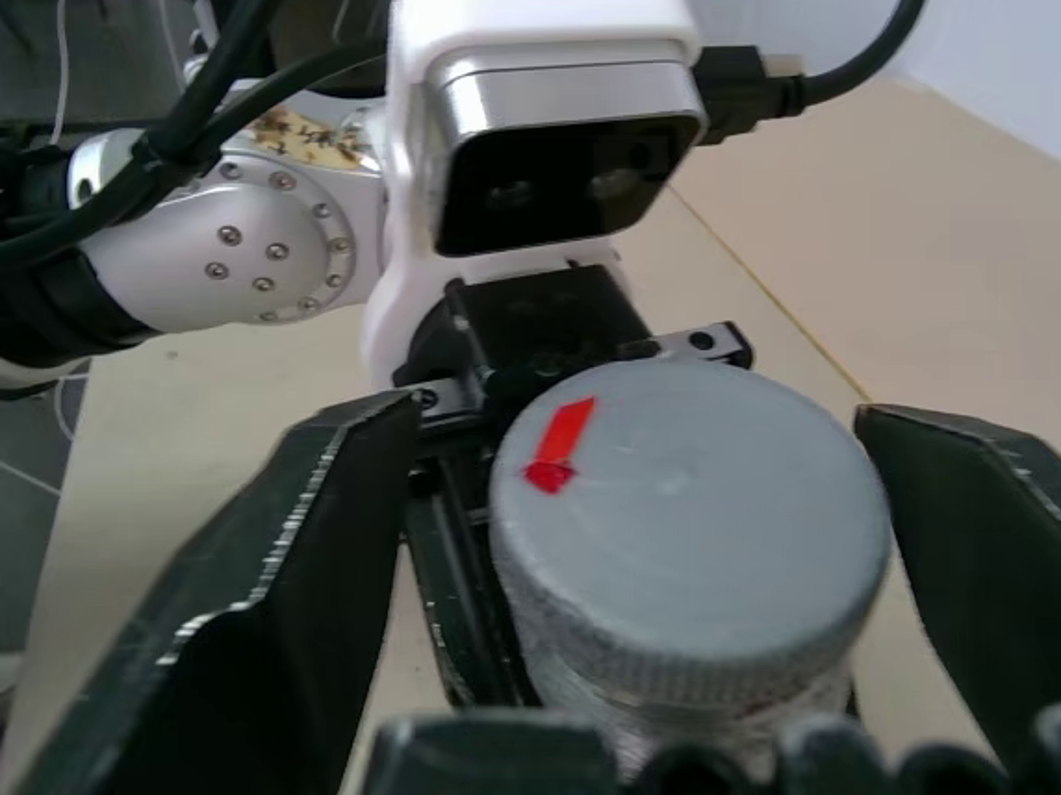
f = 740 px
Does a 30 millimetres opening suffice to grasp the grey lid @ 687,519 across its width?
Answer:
no
